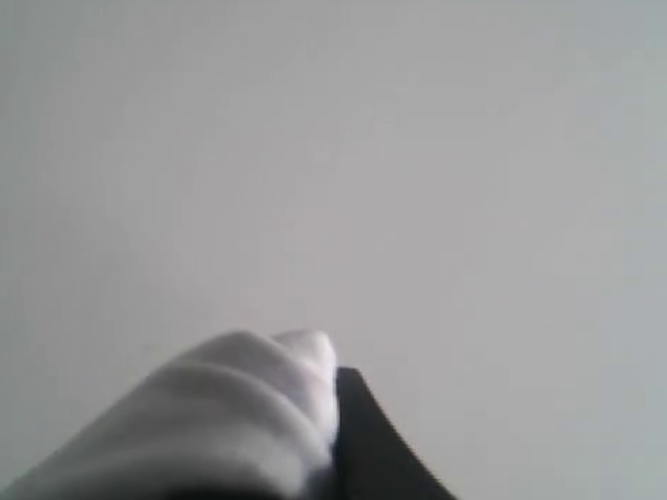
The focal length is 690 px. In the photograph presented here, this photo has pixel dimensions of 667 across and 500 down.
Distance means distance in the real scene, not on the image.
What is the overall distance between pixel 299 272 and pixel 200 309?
60mm

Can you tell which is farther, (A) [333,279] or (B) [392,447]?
(A) [333,279]

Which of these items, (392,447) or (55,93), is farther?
(55,93)

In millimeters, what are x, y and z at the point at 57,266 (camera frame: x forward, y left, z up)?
(384, 154, -9)

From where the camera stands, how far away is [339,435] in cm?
9.4

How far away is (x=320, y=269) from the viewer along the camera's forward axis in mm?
405

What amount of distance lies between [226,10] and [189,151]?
0.082 m

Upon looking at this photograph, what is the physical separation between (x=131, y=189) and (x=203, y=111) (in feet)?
0.197

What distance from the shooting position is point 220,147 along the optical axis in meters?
0.393

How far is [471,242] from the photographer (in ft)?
1.362

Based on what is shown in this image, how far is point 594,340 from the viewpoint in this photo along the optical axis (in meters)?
0.430

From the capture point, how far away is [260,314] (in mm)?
401

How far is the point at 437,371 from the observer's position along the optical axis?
1.387 ft

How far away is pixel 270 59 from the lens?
0.392m

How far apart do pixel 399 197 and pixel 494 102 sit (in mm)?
79

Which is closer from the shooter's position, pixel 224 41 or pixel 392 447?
pixel 392 447

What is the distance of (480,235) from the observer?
1.364 feet

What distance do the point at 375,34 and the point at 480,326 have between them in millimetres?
182

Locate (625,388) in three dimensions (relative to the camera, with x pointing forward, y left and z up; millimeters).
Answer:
(440, -178, -84)

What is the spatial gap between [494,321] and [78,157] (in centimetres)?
26.0

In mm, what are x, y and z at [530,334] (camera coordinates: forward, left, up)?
(426, -118, -50)
